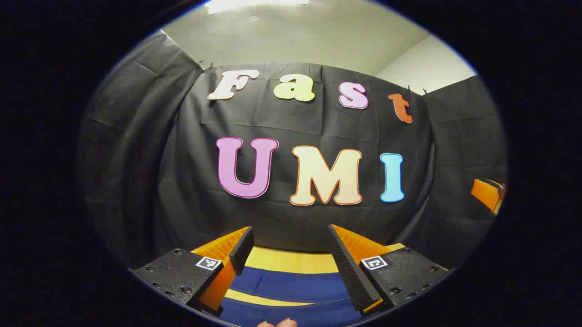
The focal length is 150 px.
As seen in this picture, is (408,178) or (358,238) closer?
(358,238)

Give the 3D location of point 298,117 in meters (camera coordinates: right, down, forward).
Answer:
(0.039, -0.280, 0.693)

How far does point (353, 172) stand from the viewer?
2.178 feet

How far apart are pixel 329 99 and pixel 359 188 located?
57.5 centimetres

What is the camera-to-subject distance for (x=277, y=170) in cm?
66.9

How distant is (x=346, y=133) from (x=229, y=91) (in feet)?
2.38

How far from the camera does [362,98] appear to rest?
2.412ft

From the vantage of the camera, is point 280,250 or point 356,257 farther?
point 280,250

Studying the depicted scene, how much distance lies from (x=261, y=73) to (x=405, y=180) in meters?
1.15

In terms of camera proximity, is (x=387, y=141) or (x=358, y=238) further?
(x=387, y=141)

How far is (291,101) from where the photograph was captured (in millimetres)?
698

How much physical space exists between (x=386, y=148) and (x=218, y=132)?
91.6cm

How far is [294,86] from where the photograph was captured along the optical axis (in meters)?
0.71

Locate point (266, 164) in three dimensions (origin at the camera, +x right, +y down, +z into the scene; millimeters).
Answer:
(-111, -9, 665)

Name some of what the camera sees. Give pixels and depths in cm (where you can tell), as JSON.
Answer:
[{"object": "jeans", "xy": [291, 286]}, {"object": "table", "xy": [291, 261], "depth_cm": 54.6}]

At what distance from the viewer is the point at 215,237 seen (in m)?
0.65

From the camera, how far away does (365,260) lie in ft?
0.20

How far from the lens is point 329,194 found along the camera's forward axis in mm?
656
